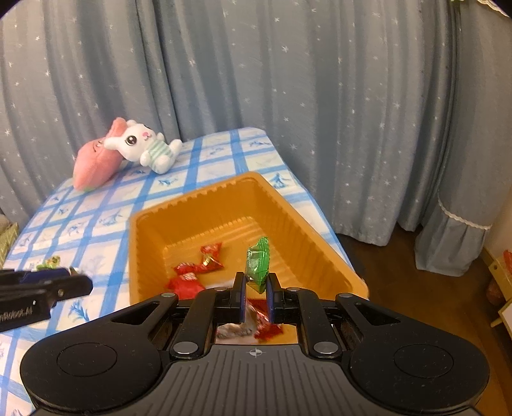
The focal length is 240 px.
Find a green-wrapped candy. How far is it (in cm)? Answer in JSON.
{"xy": [258, 262], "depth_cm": 13.3}
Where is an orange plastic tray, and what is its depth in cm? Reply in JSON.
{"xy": [224, 198], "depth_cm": 37.7}
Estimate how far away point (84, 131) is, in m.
0.684
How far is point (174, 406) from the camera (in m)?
0.036
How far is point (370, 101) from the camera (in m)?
0.808
